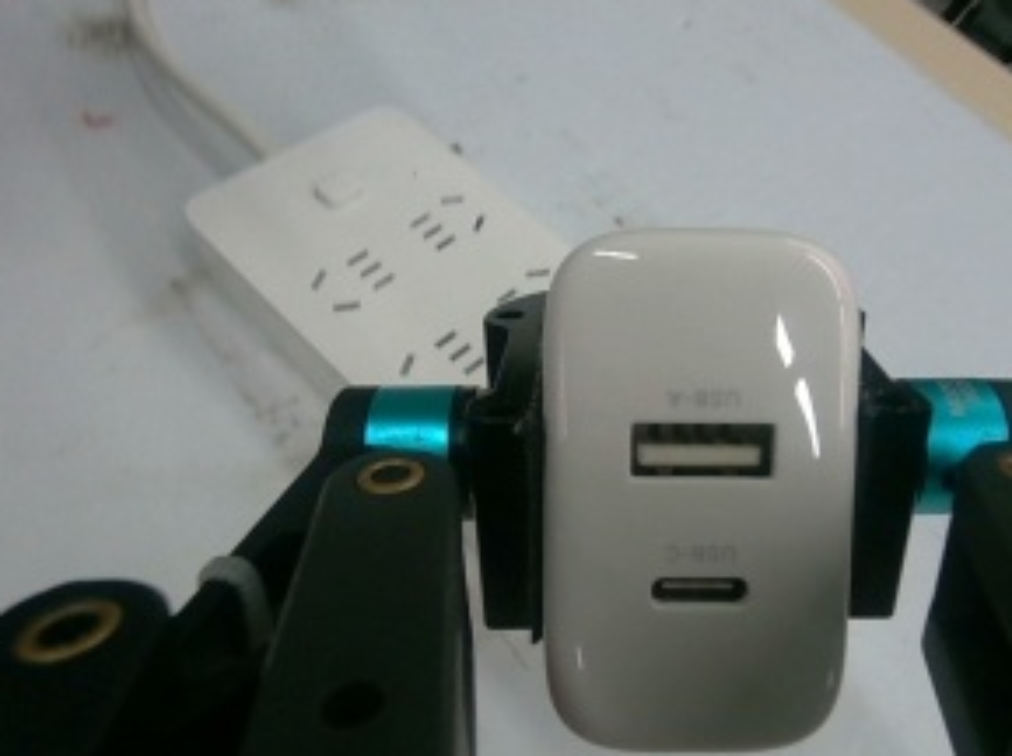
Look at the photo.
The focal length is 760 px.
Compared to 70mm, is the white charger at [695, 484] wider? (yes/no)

No.

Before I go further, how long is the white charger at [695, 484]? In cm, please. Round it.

Roughly 5cm.

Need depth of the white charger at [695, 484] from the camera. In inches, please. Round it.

I'd estimate 3in.

